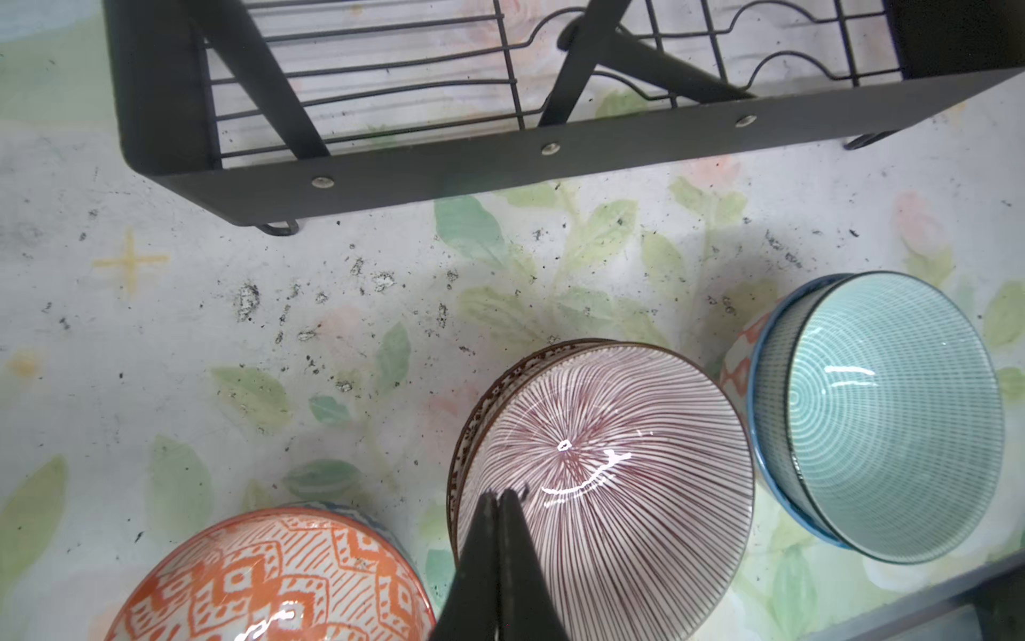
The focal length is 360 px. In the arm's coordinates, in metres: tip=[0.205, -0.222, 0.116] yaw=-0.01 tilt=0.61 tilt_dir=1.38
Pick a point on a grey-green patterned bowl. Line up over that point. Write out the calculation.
Grey-green patterned bowl: at (881, 415)
Spot straight below the gripper: (483, 470)
Gap right in the image: about 0.213 m
Gap up in the image: about 0.010 m
Image right, in the arm's axes = (cos(yaw), sin(yaw)) = (cos(-0.01), sin(-0.01)) = (1.000, -0.010)
Image up, in the arm's axes = (-sin(yaw), cos(yaw)) = (0.010, 1.000)
Move = gap right * image right + gap up * image up = 0.213 * (1.000, -0.010) + 0.010 * (0.010, 1.000) = (0.213, 0.008) m
Target = tip + move = (0.205, -0.222) + (0.213, 0.008) = (0.418, -0.214) m
Distance to move = sqrt(0.213^2 + 0.008^2) = 0.213 m
Lined up before moving (within 0.02 m)? 0.213 >= 0.02, so no
